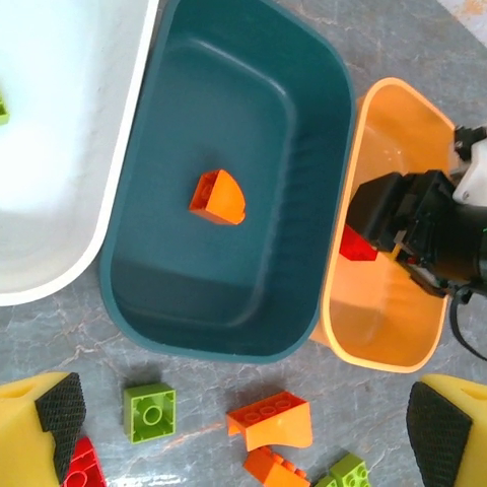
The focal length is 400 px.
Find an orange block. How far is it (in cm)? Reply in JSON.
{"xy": [278, 420], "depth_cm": 32.0}
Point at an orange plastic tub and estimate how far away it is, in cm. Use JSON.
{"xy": [379, 324], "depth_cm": 41.9}
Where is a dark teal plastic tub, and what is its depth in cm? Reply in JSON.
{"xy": [249, 95], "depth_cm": 33.9}
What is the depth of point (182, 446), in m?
0.310
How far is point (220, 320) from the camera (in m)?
0.323
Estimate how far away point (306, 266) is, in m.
0.314
